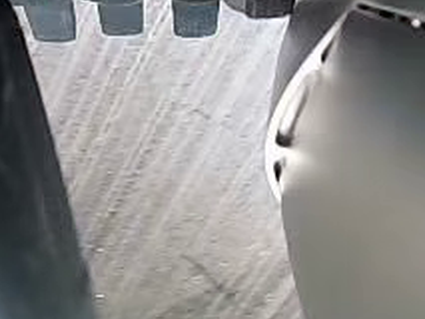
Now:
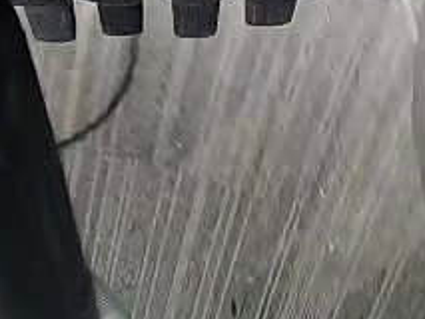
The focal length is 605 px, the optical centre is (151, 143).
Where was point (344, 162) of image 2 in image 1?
[122, 228]
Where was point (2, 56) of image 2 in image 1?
on the gripper
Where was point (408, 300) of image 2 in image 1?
out of view
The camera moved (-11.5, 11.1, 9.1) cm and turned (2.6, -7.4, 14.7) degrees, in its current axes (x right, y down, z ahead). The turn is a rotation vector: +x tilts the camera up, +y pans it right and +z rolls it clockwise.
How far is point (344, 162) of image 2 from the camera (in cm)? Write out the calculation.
Match in image 1: (122, 228)
Lens distortion: small
With the camera's turn undone = (122, 228) rotated by (-2.6, 7.4, -14.7) degrees = (226, 251)
Disparity in x = 226 - 344 = -118 px
Pixels from centre = 226 - 151 = 75 px
Depth = (focal length * move right - pixels from centre * move ahead) / disparity = (605 * (-11.5) - 75 * 9.1) / (-118) = (-6957.5 - 682.5) / (-118) = -7640 / (-118) = 64.7 cm
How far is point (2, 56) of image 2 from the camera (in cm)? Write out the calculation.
Match in image 1: it moves with the camera, so can't triangulate
Estimated depth ≈ 6.1 cm
